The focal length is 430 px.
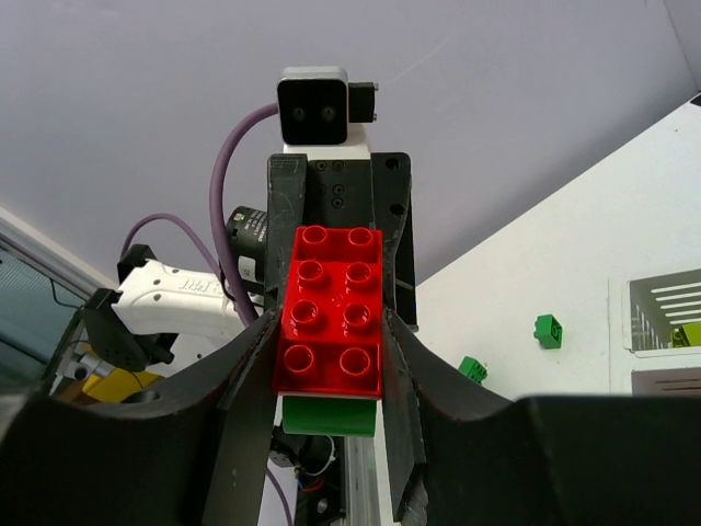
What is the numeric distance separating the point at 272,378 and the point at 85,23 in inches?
28.18

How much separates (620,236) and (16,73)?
915 mm

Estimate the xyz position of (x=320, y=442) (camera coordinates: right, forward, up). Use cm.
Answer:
(-4.7, 66.5, -26.8)

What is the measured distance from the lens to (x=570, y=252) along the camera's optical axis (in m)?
0.632

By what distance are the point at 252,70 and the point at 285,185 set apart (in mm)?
505

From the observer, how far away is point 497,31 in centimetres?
63.5

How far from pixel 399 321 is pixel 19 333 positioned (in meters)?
3.353

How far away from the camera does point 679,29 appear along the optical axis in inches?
25.02

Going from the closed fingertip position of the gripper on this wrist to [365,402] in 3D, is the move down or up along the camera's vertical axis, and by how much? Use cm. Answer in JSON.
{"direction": "down", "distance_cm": 2.7}

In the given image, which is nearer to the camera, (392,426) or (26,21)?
(392,426)

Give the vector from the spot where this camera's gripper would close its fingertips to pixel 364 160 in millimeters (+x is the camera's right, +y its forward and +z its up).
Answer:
(14, 102, 80)

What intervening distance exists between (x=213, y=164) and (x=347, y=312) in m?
0.674

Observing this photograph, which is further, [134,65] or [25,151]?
[25,151]

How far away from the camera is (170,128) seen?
0.697m

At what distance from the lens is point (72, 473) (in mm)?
40

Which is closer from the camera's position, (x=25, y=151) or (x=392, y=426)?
(x=392, y=426)

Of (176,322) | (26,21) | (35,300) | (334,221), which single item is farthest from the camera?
(35,300)

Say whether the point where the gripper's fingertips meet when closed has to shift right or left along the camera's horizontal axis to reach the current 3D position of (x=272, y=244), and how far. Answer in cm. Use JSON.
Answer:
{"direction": "left", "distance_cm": 3.3}

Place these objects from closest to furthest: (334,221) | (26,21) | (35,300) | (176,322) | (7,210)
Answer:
(334,221), (176,322), (26,21), (7,210), (35,300)

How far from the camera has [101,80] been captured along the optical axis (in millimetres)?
652

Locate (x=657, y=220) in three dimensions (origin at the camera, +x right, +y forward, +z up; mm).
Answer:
(407, 563, 64)

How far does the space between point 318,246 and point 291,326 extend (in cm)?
3.1

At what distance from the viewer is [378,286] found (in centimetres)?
14.3

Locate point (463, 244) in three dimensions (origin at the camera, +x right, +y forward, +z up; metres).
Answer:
(0.221, 0.840, 0.048)

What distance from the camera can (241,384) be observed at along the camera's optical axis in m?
0.087

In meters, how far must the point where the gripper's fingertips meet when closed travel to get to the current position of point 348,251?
0.024

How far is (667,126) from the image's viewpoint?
658mm
